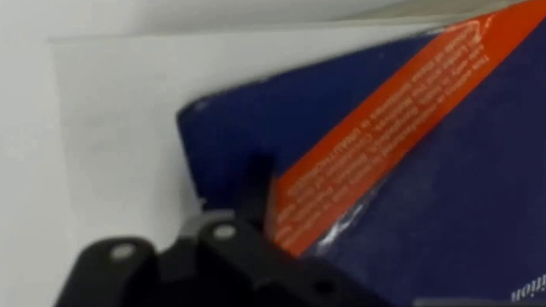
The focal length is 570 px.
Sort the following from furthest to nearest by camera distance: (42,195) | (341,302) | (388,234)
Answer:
1. (42,195)
2. (388,234)
3. (341,302)

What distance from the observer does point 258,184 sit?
0.460ft

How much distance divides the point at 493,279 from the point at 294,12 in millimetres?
126

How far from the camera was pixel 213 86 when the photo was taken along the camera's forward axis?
0.528 ft

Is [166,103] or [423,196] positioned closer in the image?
[166,103]

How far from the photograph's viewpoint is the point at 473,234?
202mm

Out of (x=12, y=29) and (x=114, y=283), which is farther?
(x=12, y=29)

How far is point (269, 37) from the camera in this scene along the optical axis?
163 millimetres

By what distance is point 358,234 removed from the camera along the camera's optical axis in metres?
0.179

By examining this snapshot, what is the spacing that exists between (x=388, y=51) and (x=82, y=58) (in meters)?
0.085

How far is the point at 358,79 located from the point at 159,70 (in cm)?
5.6

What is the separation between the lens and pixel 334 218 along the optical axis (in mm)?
174

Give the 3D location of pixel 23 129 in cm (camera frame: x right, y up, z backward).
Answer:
(-8.3, 0.8, -19.9)

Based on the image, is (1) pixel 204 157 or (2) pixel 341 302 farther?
(1) pixel 204 157

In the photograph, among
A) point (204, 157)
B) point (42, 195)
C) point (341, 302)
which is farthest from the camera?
point (42, 195)

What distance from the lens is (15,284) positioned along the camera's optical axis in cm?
21.3

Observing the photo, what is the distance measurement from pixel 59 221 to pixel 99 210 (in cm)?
5.8

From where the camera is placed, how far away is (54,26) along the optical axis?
7.57 inches

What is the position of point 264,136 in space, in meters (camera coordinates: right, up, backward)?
(-0.002, 0.005, -0.158)

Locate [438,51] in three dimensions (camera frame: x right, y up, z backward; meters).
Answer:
(0.051, 0.032, -0.172)

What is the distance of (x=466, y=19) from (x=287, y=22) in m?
0.069

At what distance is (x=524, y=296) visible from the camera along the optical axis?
0.735ft

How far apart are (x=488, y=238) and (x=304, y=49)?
0.101 m
